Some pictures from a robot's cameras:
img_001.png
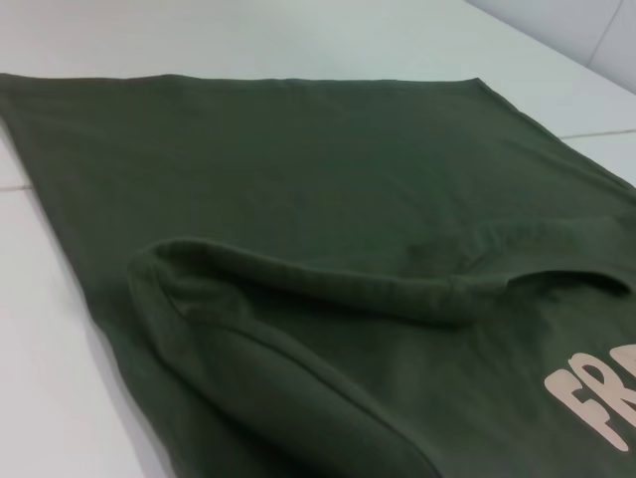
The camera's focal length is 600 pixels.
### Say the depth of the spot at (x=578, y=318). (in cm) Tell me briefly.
It's about 37 centimeters away.

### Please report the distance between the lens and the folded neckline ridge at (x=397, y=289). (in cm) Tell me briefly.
Its depth is about 32 centimeters.

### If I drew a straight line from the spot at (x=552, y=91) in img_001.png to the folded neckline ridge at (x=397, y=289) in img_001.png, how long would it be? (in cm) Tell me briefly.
I'd say 59 centimeters.

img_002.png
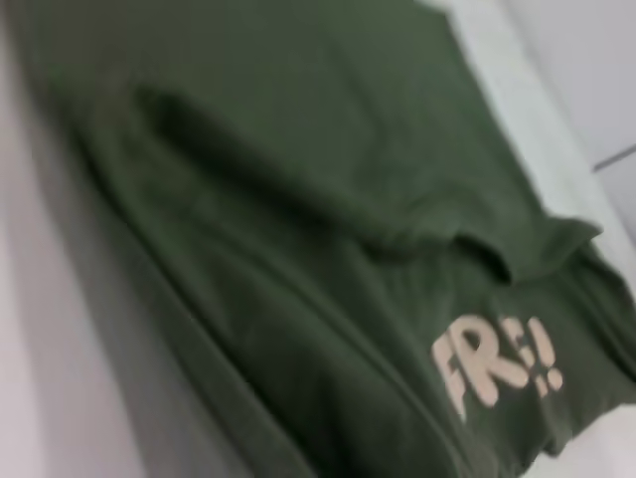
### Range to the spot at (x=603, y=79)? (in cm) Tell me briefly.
Close to 88 centimeters.

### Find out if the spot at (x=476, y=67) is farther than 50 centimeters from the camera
Yes

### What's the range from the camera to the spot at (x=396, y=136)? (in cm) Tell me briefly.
It's 43 centimeters away.

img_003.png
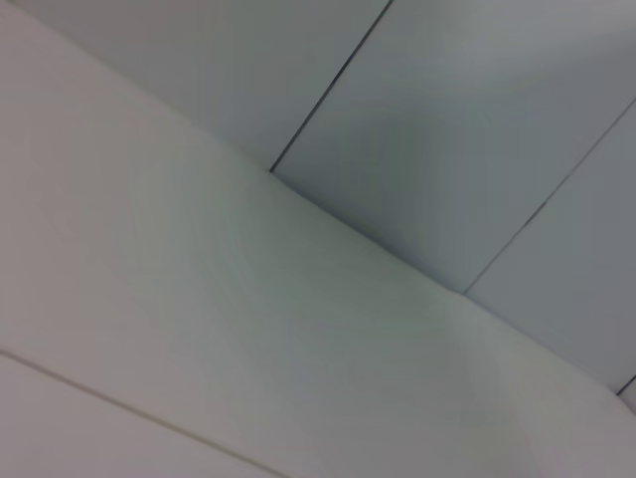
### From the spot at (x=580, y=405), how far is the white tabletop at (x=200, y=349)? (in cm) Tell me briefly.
68 centimeters

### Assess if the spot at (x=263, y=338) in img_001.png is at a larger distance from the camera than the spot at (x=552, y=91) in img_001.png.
No

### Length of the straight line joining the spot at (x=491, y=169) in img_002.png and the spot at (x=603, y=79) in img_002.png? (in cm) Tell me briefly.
Estimated: 46 centimeters.

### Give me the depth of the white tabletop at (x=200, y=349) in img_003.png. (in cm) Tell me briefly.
About 39 centimeters.

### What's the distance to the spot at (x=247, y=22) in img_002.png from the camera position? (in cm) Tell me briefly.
Looks like 35 centimeters.

